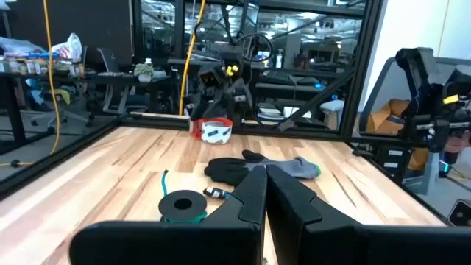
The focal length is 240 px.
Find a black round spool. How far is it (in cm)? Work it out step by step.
Pixel: (182, 205)
Edge pixels: (159, 206), (206, 206)
Size in the image = 206 - 159 = 47 px
Physical size ≈ 6.6 cm
Depth = focal length · physical size / size in the image = 240 · 6.6 / 47 = 33.7 cm
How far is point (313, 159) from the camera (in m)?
0.621
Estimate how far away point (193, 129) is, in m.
0.716
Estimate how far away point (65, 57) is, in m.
2.174
